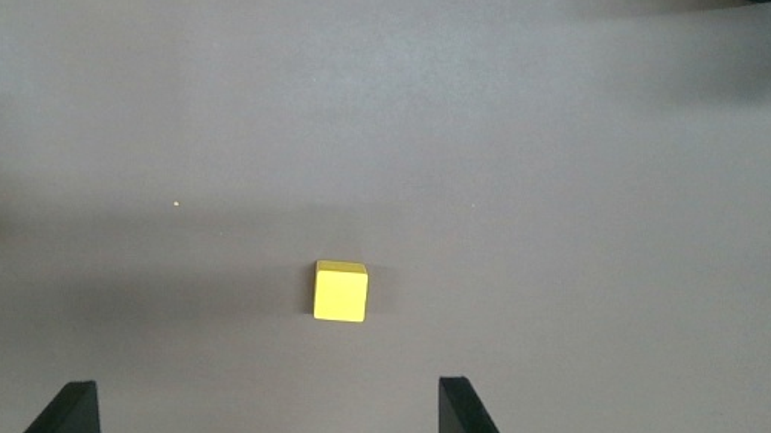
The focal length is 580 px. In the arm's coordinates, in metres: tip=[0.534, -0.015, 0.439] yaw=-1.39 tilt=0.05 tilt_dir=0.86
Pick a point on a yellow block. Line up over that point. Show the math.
Yellow block: at (340, 290)
Spot straight below the gripper: (305, 203)
Offset right in the picture ≈ 0.033 m
Offset up in the picture ≈ -0.080 m
Picture right, in the arm's axes = (cos(yaw), sin(yaw)) = (cos(-1.39), sin(-1.39)) = (0.180, -0.984)
Picture up, in the arm's axes = (-sin(yaw), cos(yaw)) = (0.984, 0.180)
Move = offset right × picture right + offset up × picture up = 0.033 × (0.180, -0.984) + (-0.080) × (0.984, 0.180) = (-0.073, -0.047) m
Goal = tip + move = (0.534, -0.015) + (-0.073, -0.047) = (0.461, -0.062) m
Length of the move = √((-0.073)² + (-0.047)²) = 0.087 m
Already lined up (within 0.02 m)? 0.087 ≥ 0.02, so no
